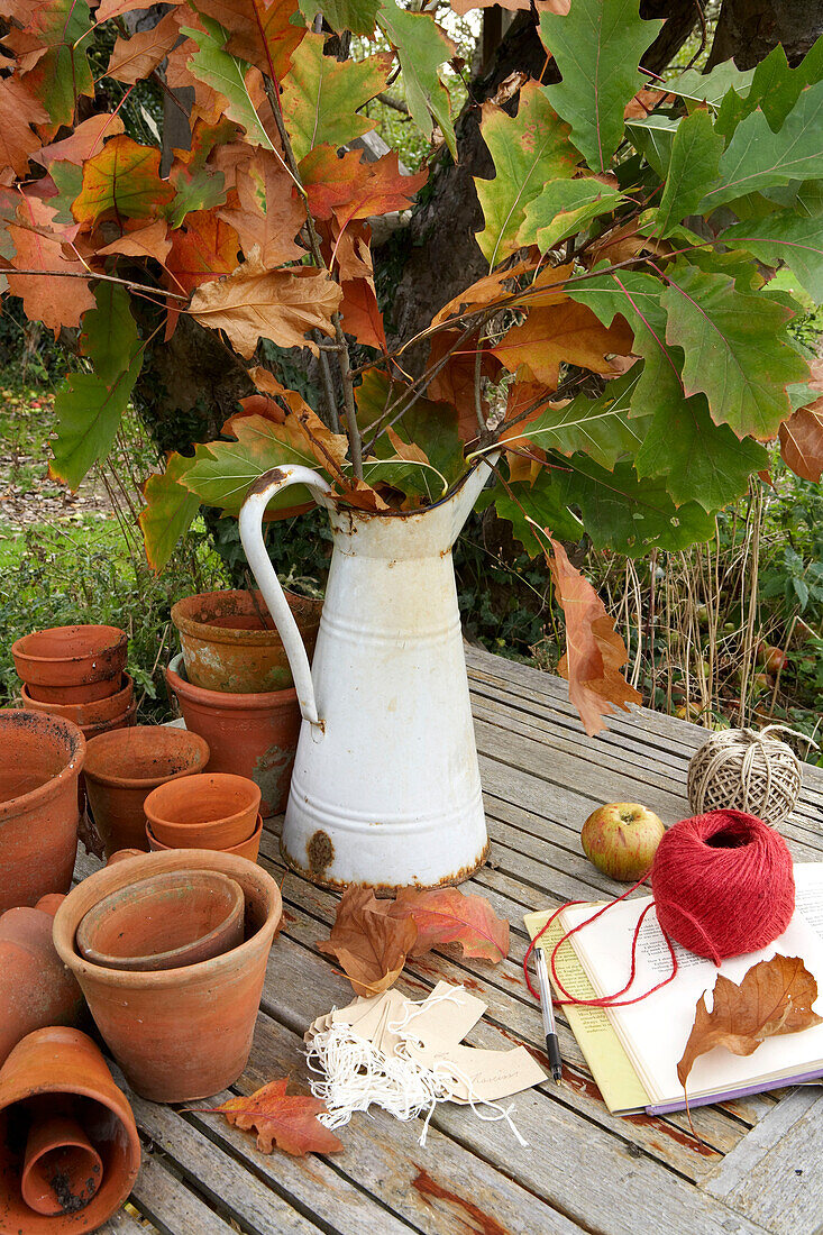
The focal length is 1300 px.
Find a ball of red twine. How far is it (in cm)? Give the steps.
Position in the image: (723, 885)
Edge pixels: (704, 815), (741, 954)
Size in the image = √((741 − 704)² + (954 − 815)²) = 144 px
Physical size ≈ 11.7 cm
Depth = focal length × physical size ÷ size in the image = 1300 × 11.7 ÷ 144 = 105.6 cm
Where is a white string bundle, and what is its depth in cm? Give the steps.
Position in the image: (390, 1076)
Edge pixels: (308, 1059), (511, 1108)
Size in the image = √((511 − 308)² + (1108 − 1059)²) = 209 px
Physical size ≈ 15.1 cm
Depth = focal length × physical size ÷ size in the image = 1300 × 15.1 ÷ 209 = 93.9 cm
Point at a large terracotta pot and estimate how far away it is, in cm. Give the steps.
Position in the image: (175, 1003)
Edge pixels: (173, 850), (181, 1099)
Size in the image = √((181 − 173)² + (1099 − 850)²) = 249 px
Physical size ≈ 17.2 cm
Depth = focal length × physical size ÷ size in the image = 1300 × 17.2 ÷ 249 = 89.8 cm
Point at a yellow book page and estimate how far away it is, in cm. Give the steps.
Position in the image: (592, 1025)
Edge pixels: (538, 914), (631, 1109)
Size in the image = √((631 − 538)² + (1109 − 914)²) = 216 px
Physical size ≈ 16.4 cm
Depth = focal length × physical size ÷ size in the image = 1300 × 16.4 ÷ 216 = 98.7 cm
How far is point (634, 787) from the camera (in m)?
1.362
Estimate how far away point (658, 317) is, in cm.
99.8
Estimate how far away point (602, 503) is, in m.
1.230
